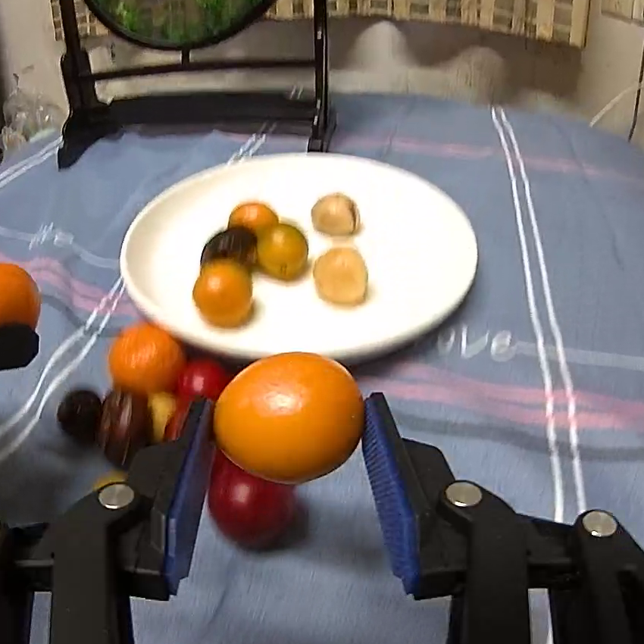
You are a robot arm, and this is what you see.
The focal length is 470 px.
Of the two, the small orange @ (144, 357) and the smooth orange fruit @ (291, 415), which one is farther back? The small orange
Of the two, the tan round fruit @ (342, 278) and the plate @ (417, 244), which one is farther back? The plate
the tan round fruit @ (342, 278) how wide 3.5 cm
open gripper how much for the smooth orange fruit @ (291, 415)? 3.5 cm
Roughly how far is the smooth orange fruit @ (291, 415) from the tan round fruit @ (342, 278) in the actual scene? 19.7 cm
